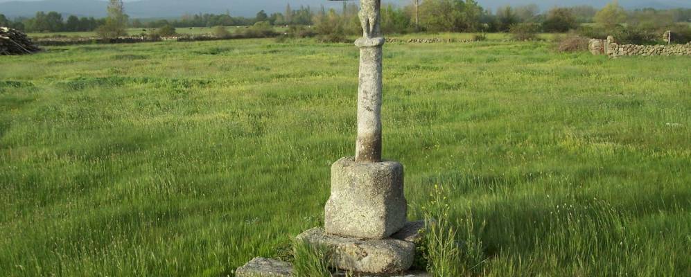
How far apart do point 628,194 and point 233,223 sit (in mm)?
4438

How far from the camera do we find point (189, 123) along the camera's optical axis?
13188 millimetres

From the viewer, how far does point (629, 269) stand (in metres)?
4.80

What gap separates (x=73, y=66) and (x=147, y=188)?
87.9ft

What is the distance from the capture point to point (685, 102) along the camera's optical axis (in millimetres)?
14344

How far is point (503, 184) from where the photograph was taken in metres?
7.83

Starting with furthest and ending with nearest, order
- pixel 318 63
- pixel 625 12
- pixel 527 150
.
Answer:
1. pixel 625 12
2. pixel 318 63
3. pixel 527 150

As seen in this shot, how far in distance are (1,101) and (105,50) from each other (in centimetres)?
3210

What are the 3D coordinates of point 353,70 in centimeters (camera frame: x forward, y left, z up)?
(2608, -36, 290)

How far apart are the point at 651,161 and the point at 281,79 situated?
52.3 feet

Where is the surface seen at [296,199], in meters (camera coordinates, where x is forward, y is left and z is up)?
(7.57, 0.61, -0.75)

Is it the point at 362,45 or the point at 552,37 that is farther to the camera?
the point at 552,37

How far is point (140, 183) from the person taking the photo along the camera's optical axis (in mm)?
8211

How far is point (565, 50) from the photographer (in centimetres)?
3356

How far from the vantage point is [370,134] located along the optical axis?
528 cm

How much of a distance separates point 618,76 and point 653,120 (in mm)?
9429

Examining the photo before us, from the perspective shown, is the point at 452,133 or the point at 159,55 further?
the point at 159,55

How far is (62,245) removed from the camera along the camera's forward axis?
598 centimetres

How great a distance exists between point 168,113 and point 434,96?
7009 mm

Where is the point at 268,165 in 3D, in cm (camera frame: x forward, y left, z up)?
(938, 119, -42)

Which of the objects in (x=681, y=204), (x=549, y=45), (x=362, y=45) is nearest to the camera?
(x=362, y=45)

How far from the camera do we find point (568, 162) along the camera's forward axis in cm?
902

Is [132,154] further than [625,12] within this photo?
No
